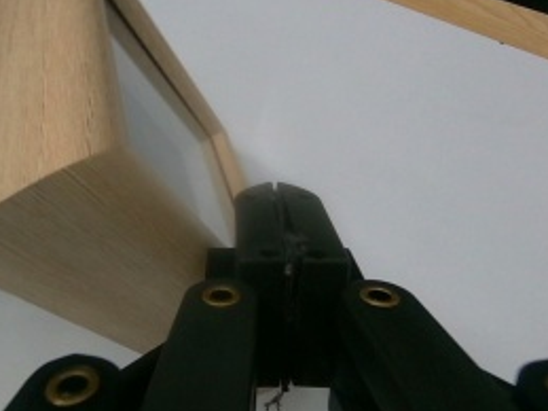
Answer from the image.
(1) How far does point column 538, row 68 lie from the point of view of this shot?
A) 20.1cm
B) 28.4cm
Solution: B) 28.4cm
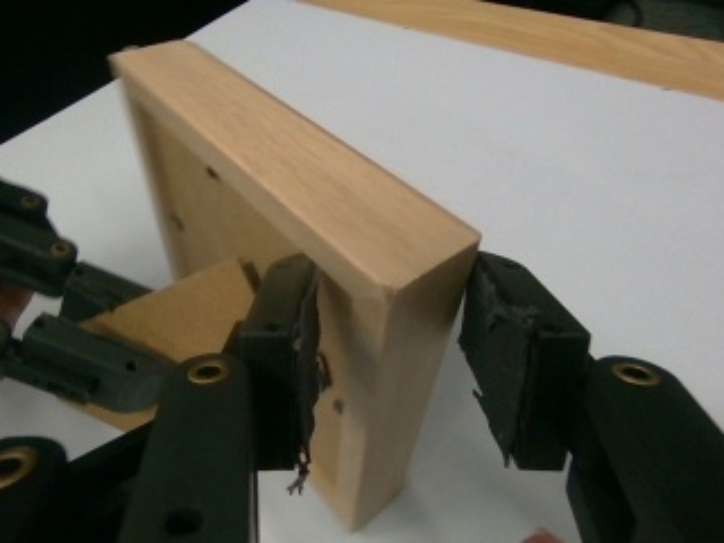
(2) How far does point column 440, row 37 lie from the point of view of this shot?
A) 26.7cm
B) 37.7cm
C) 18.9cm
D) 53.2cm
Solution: B) 37.7cm
